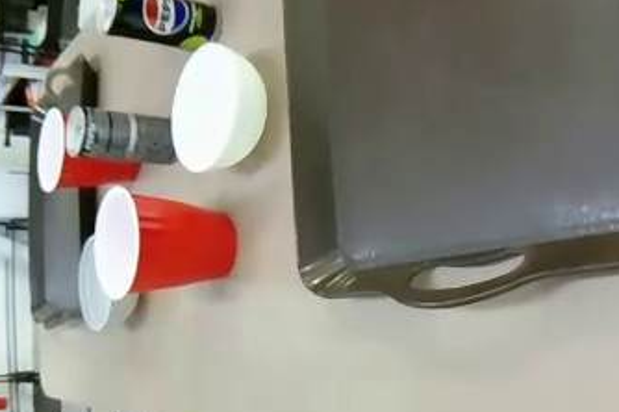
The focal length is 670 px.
Turning the image 90 degrees counterclockwise, in which half would the red cup located at (156, 244) land, top or bottom?

Bottom

To centre the red cup located at (156, 244) in view, should the wrist camera pan right or left?

Left

